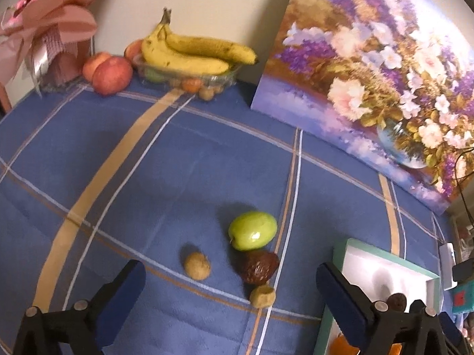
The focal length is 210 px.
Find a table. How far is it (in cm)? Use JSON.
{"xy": [125, 183], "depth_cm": 21.9}
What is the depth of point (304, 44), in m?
0.23
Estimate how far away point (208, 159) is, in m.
0.26
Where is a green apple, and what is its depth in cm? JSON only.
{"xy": [253, 230], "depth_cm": 19.2}
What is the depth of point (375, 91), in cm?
24.2
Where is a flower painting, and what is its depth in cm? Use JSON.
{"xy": [376, 76], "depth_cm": 22.4}
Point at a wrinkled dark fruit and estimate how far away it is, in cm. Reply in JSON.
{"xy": [259, 266], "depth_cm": 18.2}
